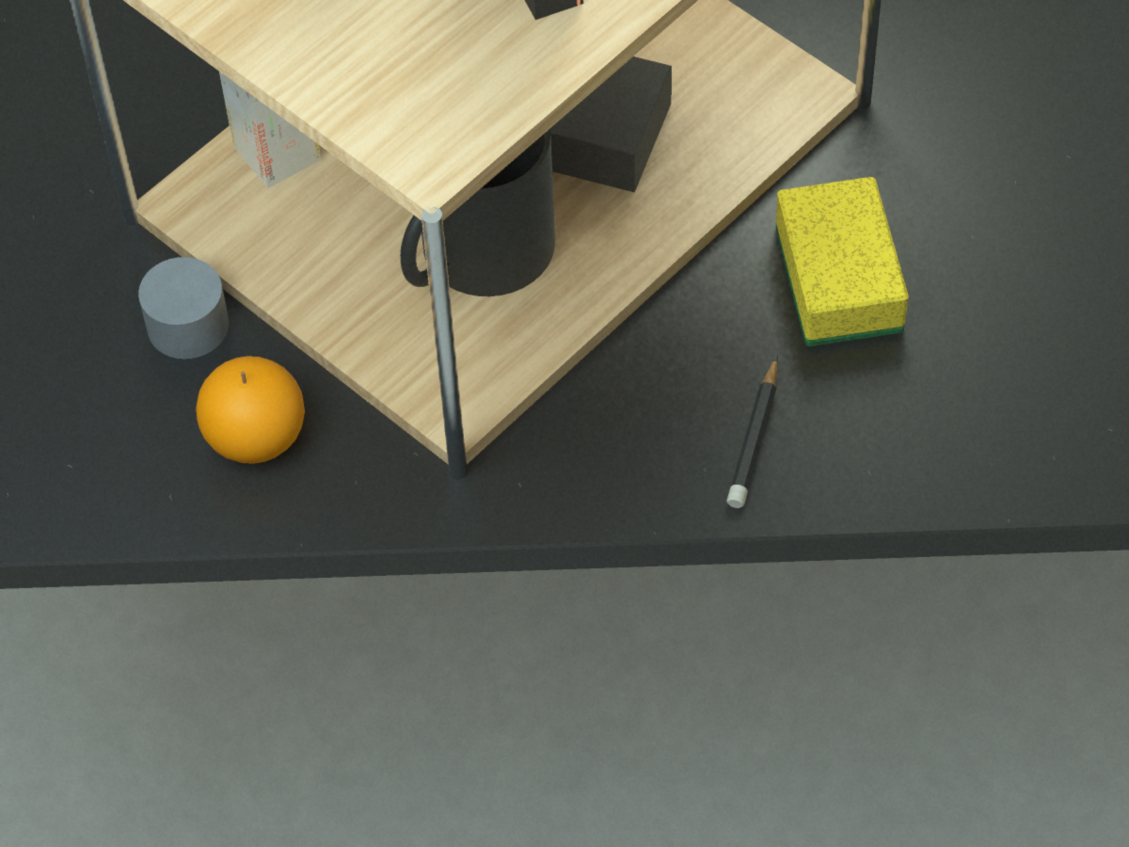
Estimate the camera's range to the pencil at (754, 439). Approx. 1.80 m.
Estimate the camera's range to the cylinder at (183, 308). Approx. 1.84 m.
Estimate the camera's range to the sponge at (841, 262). Approx. 1.84 m.
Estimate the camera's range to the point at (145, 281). Approx. 1.85 m.
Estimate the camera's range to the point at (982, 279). Approx. 1.88 m.
